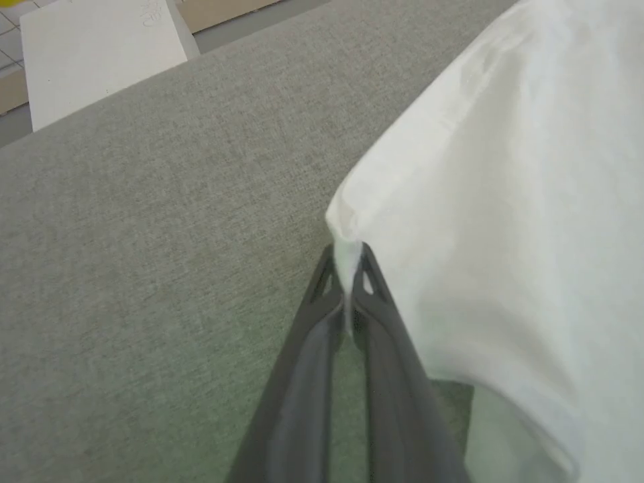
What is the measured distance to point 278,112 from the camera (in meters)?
0.135

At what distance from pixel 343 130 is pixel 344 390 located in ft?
0.305

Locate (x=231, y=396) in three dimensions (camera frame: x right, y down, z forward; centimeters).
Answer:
(-2.9, 4.9, 10.6)

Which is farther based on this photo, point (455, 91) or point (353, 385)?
point (455, 91)

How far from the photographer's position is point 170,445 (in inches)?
4.13

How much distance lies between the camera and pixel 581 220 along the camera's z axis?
0.372ft

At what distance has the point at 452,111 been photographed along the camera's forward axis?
0.130 metres

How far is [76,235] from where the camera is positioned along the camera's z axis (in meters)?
0.130

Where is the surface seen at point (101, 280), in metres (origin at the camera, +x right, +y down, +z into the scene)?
(-0.081, 0.014, 0.123)

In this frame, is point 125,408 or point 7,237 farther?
point 7,237

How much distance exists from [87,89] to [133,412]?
47.1 cm

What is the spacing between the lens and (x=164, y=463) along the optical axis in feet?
0.340

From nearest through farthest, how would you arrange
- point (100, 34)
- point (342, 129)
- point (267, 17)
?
point (342, 129) < point (100, 34) < point (267, 17)

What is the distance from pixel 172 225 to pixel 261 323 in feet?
0.169

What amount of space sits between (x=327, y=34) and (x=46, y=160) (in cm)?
14.0

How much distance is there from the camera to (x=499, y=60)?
13.4 cm

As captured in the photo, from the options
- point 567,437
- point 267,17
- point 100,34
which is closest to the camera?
point 567,437

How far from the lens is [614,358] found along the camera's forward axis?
0.100 metres

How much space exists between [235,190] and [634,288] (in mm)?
146

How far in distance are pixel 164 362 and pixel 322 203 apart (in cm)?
7.6

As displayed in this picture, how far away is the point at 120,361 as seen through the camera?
0.373 feet

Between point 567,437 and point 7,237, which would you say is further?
point 7,237

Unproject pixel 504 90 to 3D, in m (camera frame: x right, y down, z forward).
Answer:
(0.075, -0.062, 0.128)
